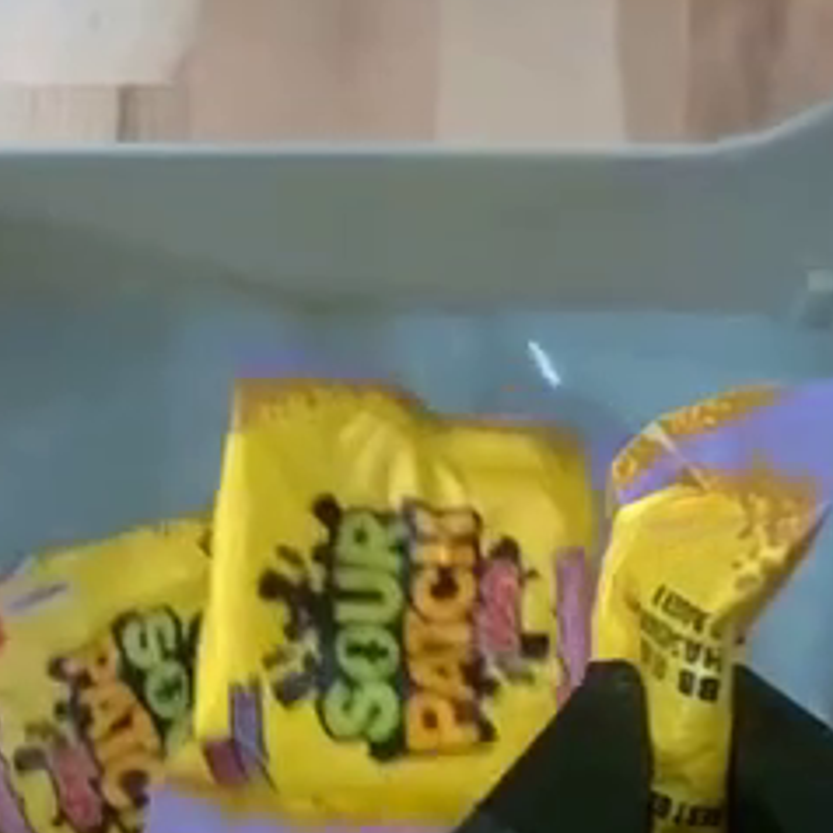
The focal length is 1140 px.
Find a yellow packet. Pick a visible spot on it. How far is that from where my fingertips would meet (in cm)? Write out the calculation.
Where the fingertips would meet: pixel (671, 712), depth ≈ 11.0 cm
Yellow packet: pixel (404, 519), depth ≈ 16.5 cm
Forward = object depth − fingertip depth = 16.5 − 11.0 = 5.5 cm
Right of the fingertips ≈ -3.4 cm
Down from the fingertips ≈ -1.8 cm
Distance = √(forward² + right² + down²) = √(5.5² + (-3.4)² + (-1.8)²) = 6.7 cm
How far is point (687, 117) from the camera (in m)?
0.195
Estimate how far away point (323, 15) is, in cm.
19.9
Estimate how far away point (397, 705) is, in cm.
15.7
